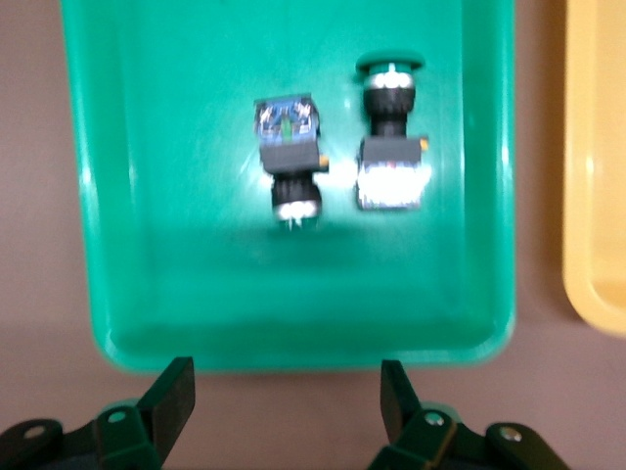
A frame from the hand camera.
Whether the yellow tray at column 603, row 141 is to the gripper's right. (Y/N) Y.
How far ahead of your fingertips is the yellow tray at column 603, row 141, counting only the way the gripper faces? 7.6 centimeters.
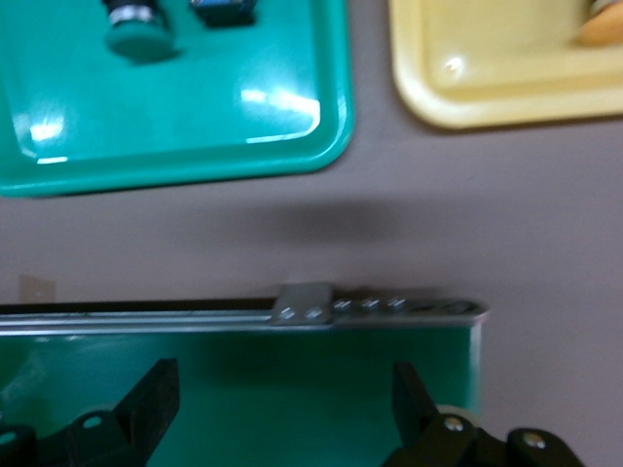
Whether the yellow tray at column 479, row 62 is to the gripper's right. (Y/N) Y.
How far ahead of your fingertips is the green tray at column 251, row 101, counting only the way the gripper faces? 9.7 centimeters.
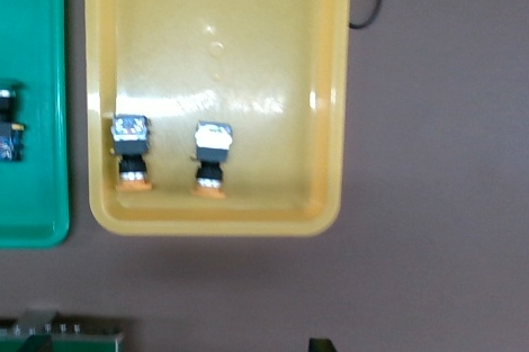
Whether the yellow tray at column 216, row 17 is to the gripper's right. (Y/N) Y.
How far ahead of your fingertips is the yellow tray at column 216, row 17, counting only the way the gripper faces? 32.7 centimeters.
